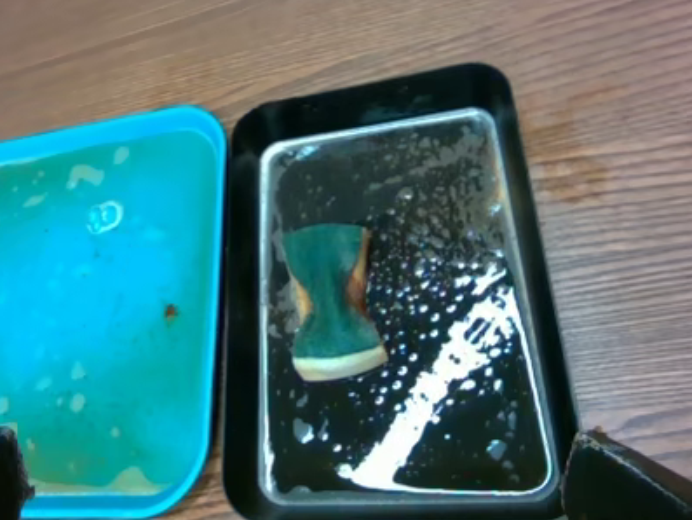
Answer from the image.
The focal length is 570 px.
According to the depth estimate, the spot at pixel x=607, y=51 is 15.6 inches from the camera.
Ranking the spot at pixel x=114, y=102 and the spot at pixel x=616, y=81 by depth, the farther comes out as the spot at pixel x=114, y=102.
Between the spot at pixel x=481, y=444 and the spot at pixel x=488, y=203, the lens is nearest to the spot at pixel x=481, y=444.
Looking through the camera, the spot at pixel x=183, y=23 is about 19.7 inches away.
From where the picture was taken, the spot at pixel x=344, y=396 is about 13.6 inches away.
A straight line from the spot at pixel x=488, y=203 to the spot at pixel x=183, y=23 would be 12.8 inches long.
